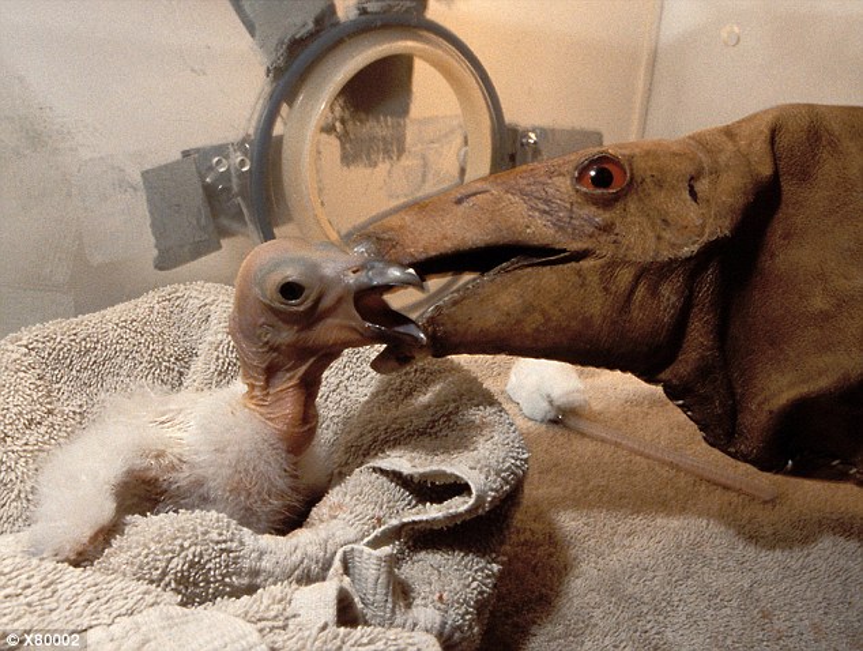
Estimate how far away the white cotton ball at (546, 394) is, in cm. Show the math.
Endpoints: (505, 390), (586, 390)
True span: about 4.8 cm
Apparent span = 586 - 505 = 81 px
Focal length: about 740 px
Depth = focal length * true span / apparent span = 740 * 4.8 / 81 = 43.9 cm
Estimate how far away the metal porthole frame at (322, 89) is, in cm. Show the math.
Endpoints: (250, 135), (507, 135)
True span: about 14.5 cm
Apparent span = 507 - 250 = 257 px
Depth = focal length * true span / apparent span = 740 * 14.5 / 257 = 41.8 cm
